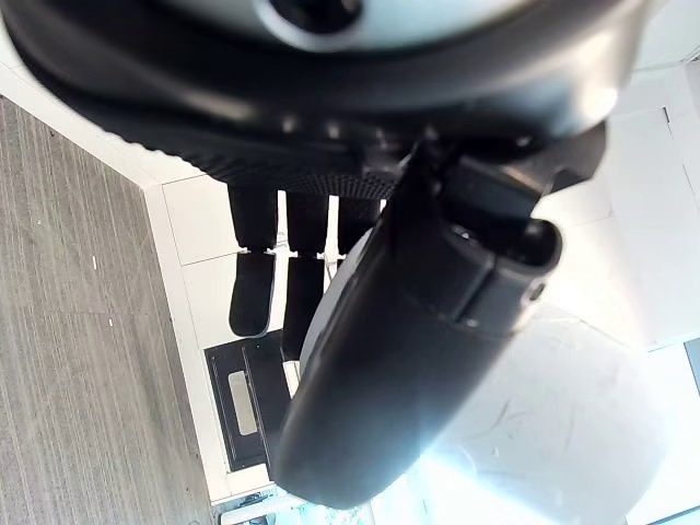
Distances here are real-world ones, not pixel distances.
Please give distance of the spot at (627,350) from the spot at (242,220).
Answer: 148 mm
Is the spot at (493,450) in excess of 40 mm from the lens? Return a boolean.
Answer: true
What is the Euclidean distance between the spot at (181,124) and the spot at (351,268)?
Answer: 49 mm
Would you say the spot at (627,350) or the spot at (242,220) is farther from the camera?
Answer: the spot at (242,220)
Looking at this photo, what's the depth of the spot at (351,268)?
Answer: 88 mm
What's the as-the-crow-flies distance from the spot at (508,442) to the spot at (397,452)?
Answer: 44 mm
